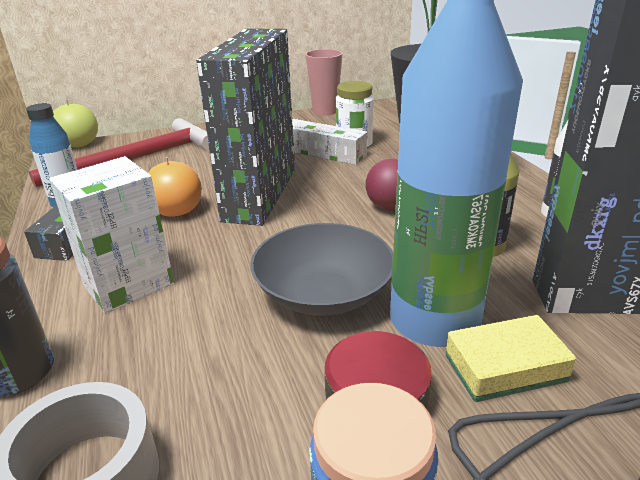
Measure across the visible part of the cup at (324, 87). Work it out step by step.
Physical size ~ 12.5 cm
Edges: (324, 49), (324, 115)
Size in the image = 115 - 49 = 66 px
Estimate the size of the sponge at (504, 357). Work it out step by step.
Physical size ~ 9.3 cm
Edges: (454, 368), (565, 345)
Size in the image = sqrt((565 - 454)**2 + (368 - 345)**2) = 113 px
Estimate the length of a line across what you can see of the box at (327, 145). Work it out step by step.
Physical size ~ 5.2 cm
Edges: (325, 158), (331, 126)
Size in the image = sqrt((331 - 325)**2 + (158 - 126)**2) = 33 px
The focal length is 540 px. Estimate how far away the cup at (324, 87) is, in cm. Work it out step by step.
Depth = focal length * physical size / size in the image = 540 * 12.5 / 66 = 102.3 cm
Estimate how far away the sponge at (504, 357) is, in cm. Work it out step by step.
Depth = focal length * physical size / size in the image = 540 * 9.3 / 113 = 44.4 cm
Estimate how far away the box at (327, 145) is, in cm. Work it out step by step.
Depth = focal length * physical size / size in the image = 540 * 5.2 / 33 = 85.1 cm
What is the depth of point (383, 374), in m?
0.419
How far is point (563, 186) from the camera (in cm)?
48.9
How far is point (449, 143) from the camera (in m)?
0.390
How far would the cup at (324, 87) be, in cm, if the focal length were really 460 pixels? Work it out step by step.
Depth = focal length * physical size / size in the image = 460 * 12.5 / 66 = 87.1 cm
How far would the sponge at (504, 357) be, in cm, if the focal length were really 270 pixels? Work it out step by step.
Depth = focal length * physical size / size in the image = 270 * 9.3 / 113 = 22.2 cm
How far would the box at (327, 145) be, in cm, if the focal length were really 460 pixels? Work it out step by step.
Depth = focal length * physical size / size in the image = 460 * 5.2 / 33 = 72.5 cm
